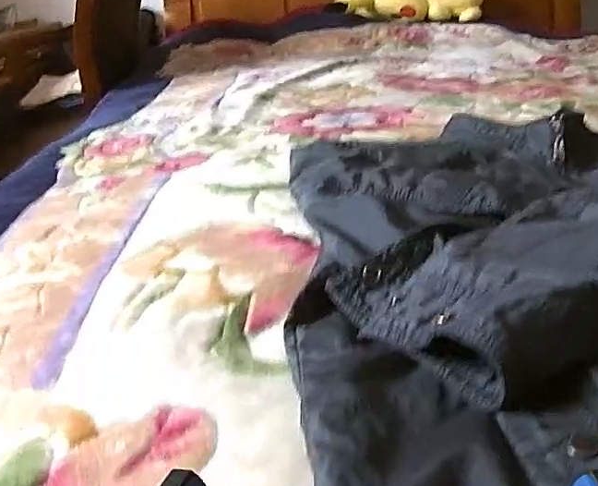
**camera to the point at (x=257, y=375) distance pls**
27.8 cm

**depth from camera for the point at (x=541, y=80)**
98.6 cm

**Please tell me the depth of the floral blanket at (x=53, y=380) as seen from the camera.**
29.3 cm

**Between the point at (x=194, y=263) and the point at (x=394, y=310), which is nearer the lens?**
the point at (x=394, y=310)

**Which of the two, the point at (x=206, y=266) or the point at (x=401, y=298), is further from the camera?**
the point at (x=206, y=266)

